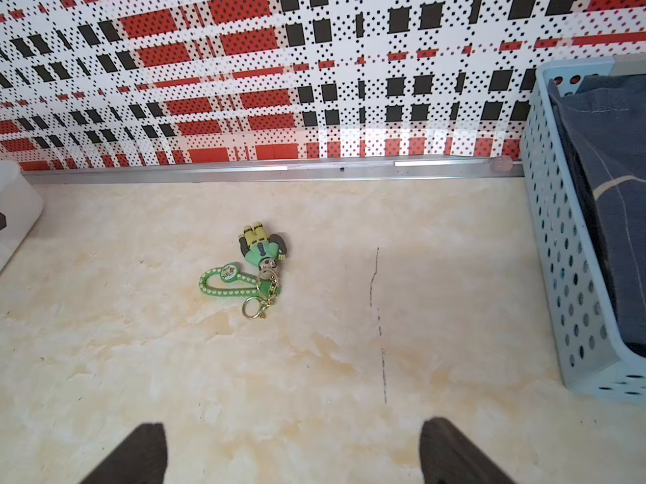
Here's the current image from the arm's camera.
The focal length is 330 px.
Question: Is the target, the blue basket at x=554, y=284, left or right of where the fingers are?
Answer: right

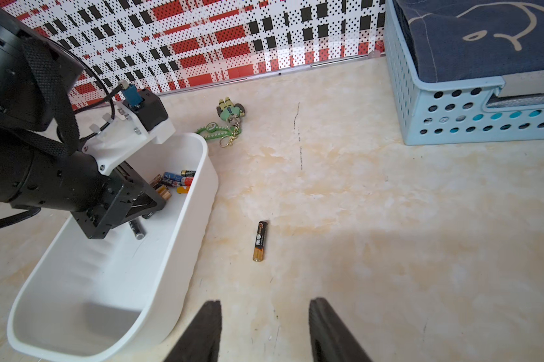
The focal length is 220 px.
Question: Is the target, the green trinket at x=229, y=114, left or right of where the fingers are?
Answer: left

